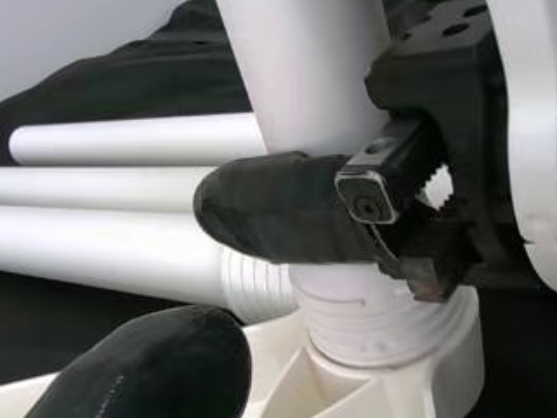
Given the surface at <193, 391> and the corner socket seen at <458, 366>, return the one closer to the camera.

surface at <193, 391>

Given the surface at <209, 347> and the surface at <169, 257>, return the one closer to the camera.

surface at <209, 347>

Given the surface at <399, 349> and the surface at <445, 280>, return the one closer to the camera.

surface at <445, 280>

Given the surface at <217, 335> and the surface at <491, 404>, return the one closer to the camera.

surface at <217, 335>

